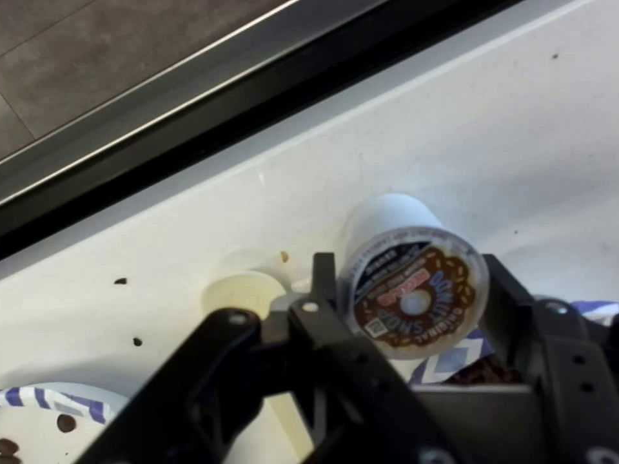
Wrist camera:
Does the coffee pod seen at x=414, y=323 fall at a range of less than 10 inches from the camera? yes
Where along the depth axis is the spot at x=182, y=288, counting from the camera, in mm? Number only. 203
